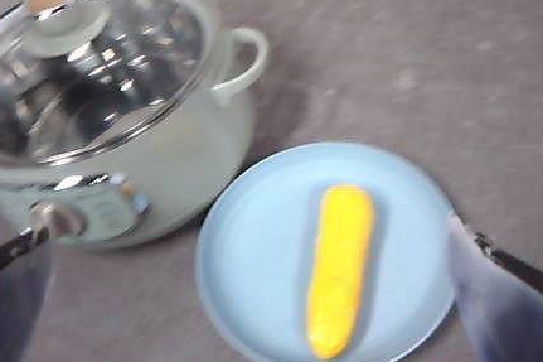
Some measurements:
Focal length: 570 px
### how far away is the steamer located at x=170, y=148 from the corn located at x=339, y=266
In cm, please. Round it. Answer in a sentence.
The 3D distance between the corn located at x=339, y=266 and the steamer located at x=170, y=148 comes to 15 centimeters.

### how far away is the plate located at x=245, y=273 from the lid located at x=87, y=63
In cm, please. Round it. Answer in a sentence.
The 3D distance between the lid located at x=87, y=63 and the plate located at x=245, y=273 comes to 26 centimeters.

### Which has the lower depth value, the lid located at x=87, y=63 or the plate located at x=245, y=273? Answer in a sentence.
Of the lid located at x=87, y=63 and the plate located at x=245, y=273, the camera is closer to the plate.

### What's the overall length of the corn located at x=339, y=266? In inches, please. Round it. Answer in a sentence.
Based on the photo, the length of the corn located at x=339, y=266 is estimated at 5 inches.

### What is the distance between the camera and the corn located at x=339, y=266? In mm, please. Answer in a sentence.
The distance from the camera to the corn located at x=339, y=266 is 403 millimeters.

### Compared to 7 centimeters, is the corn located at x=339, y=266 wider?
No

